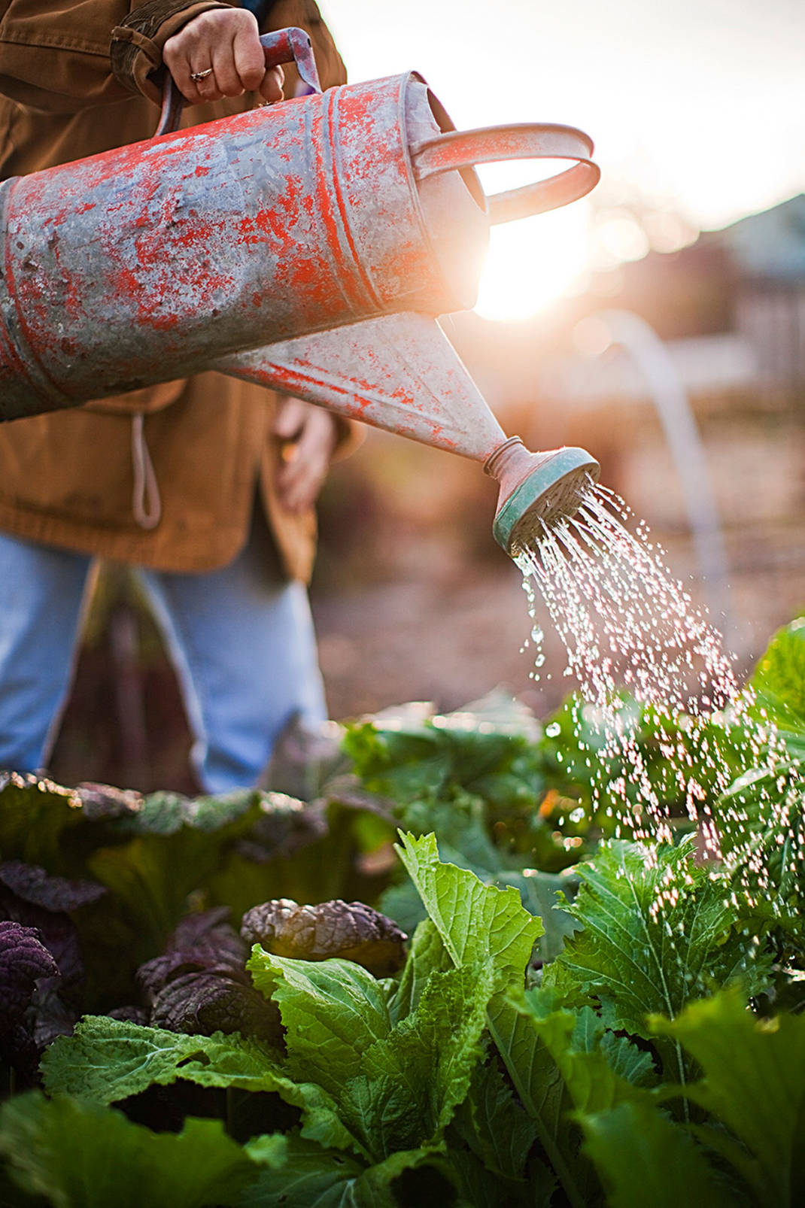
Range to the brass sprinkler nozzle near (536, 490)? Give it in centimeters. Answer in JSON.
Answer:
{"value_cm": 74.3}
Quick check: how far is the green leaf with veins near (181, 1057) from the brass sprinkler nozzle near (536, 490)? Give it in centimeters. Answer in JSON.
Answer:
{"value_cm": 40.6}
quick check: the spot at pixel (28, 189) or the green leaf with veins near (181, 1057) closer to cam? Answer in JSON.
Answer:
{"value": "green leaf with veins near (181, 1057)"}
